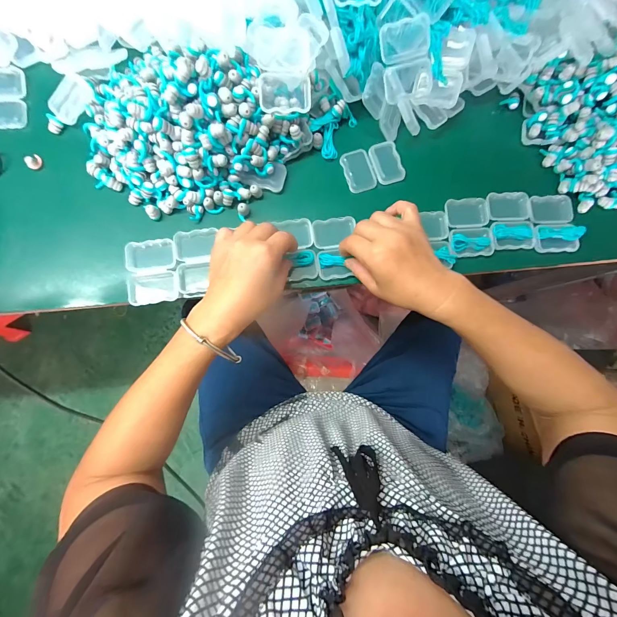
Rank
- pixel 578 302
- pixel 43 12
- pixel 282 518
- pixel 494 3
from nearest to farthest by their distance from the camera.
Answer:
pixel 282 518 < pixel 494 3 < pixel 43 12 < pixel 578 302

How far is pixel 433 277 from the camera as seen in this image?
294 millimetres

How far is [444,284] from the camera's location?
0.959 feet

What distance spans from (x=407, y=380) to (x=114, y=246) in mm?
485

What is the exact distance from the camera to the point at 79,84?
36.6 cm

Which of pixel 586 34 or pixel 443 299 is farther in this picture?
pixel 586 34

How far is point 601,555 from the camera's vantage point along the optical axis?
19.4 cm

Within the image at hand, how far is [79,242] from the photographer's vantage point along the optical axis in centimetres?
36.6

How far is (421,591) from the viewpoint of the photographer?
182 millimetres

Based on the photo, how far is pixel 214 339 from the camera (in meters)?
0.277

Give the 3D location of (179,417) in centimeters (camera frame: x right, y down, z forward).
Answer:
(-12.9, 10.8, 29.6)

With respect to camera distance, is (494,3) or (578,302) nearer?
(494,3)

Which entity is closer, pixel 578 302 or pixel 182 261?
pixel 182 261

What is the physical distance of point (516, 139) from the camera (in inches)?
16.46

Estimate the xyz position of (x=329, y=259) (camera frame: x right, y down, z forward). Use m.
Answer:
(0.026, -0.060, 0.366)

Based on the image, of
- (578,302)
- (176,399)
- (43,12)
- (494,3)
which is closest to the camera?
(176,399)

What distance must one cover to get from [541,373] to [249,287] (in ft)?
0.965

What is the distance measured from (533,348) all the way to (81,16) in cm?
65.6

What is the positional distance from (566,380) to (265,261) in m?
0.308

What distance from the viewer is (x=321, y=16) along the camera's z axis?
12.54 inches

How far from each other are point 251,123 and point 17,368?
1.243 m

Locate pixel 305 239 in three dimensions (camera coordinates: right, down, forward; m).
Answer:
(-0.004, -0.087, 0.378)

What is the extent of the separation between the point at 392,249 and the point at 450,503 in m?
0.233
